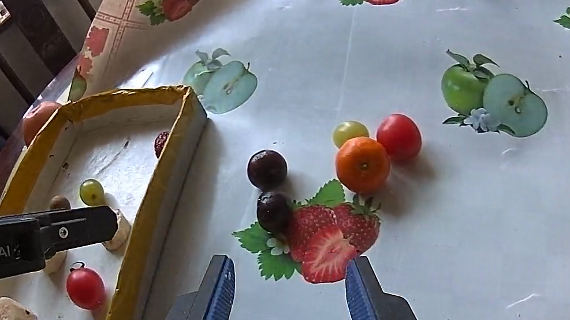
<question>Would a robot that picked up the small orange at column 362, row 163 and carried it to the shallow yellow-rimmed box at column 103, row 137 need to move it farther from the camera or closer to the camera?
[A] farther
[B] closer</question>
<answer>[A]</answer>
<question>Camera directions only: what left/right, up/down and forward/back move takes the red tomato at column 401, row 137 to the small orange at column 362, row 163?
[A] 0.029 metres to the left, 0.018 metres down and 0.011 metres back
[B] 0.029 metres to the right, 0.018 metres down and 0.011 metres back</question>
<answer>[A]</answer>
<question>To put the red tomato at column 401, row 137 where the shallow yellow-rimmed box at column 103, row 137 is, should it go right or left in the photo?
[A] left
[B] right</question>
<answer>[A]</answer>
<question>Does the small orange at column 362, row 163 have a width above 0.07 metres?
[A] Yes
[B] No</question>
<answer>[B]</answer>
